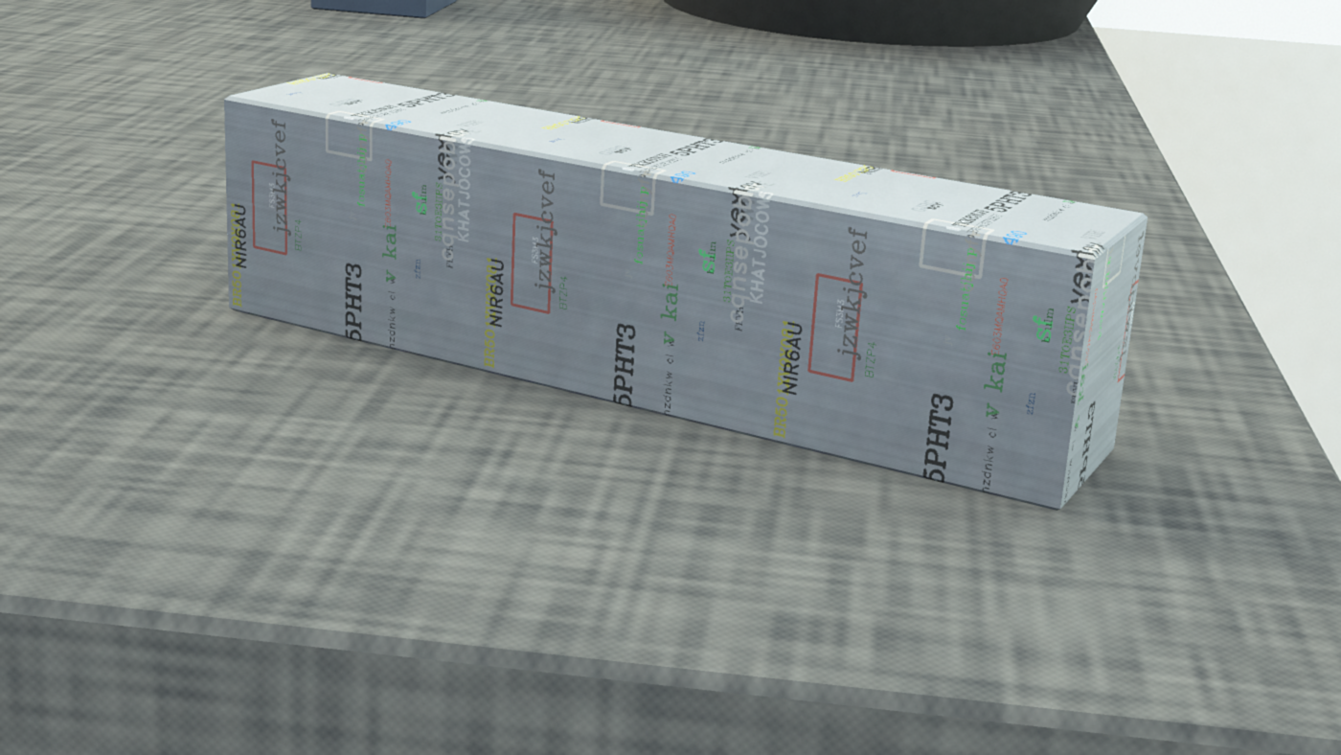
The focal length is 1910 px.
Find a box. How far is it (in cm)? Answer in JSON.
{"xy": [693, 277], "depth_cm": 36.2}
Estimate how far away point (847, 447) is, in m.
0.357
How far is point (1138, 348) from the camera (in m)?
0.432
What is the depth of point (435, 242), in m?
0.389
